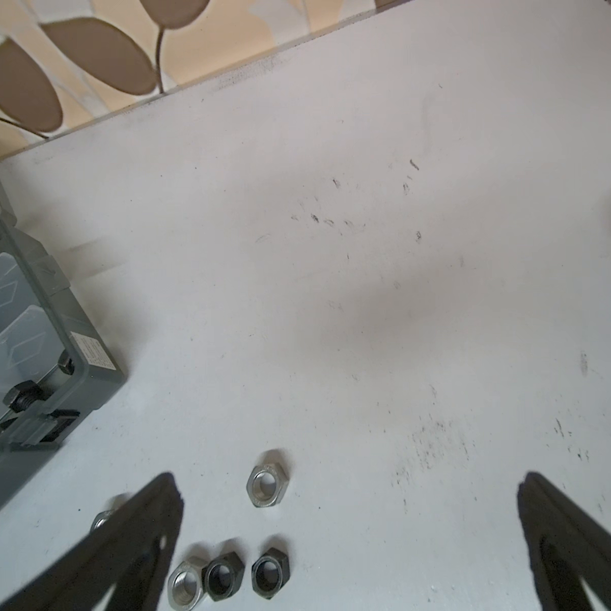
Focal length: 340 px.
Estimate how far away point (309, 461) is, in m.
0.239
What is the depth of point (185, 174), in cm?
35.3
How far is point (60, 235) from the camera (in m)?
0.356
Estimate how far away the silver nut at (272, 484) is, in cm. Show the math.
Actual size ≈ 2.9 cm
Edge pixels: (247, 489), (288, 481)
Size in pixels = √((288 − 247)² + (489 − 481)²) = 42 px
Distance = focal length × actual size ÷ size in pixels = 340 × 2.9 ÷ 42 = 23.5 cm
